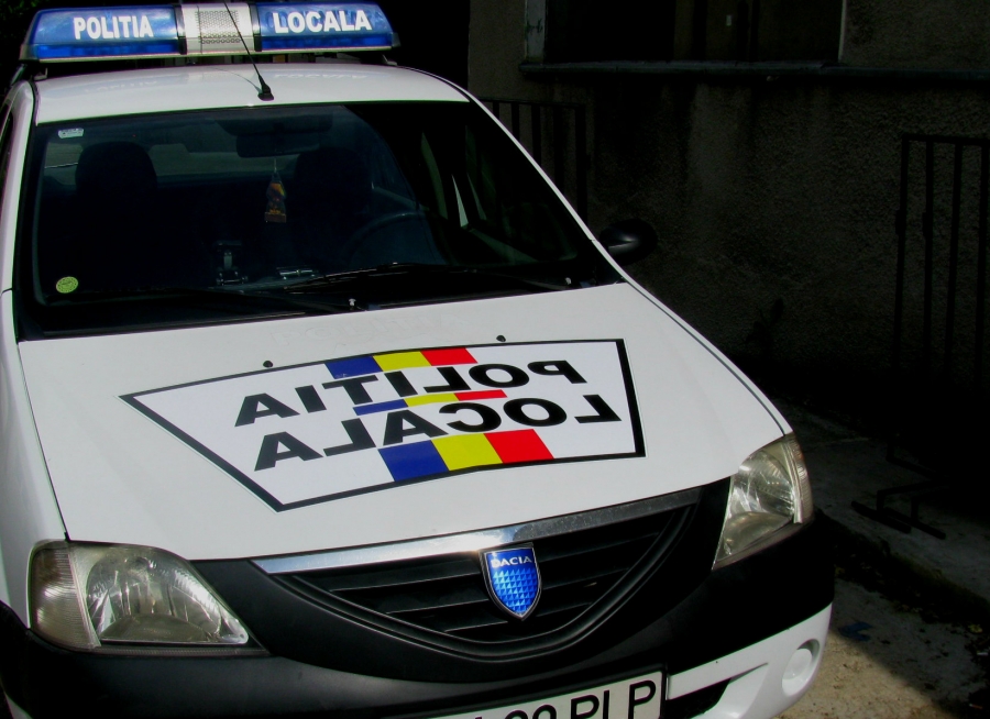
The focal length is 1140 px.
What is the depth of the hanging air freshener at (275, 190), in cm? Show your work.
Endpoints: (275, 158), (275, 222)
Actual size ≈ 18.8 cm
Size in the image = 222 - 158 = 64 px
Depth = focal length * actual size / size in the image = 1140 * 18.8 / 64 = 334.9 cm
